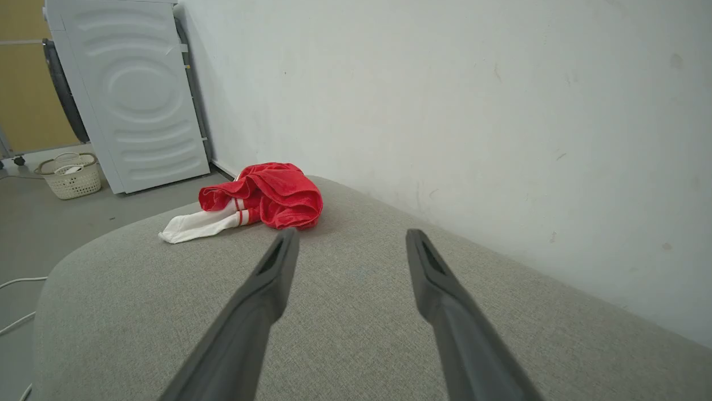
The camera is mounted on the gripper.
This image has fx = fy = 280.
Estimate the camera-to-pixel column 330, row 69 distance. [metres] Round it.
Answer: About 0.72 m
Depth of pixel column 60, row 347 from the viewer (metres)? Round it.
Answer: About 0.26 m
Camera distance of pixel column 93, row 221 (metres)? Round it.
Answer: About 1.32 m
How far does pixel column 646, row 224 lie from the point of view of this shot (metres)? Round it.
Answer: About 0.35 m
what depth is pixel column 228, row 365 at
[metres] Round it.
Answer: About 0.06 m
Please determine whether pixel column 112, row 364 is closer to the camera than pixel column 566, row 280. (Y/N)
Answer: Y
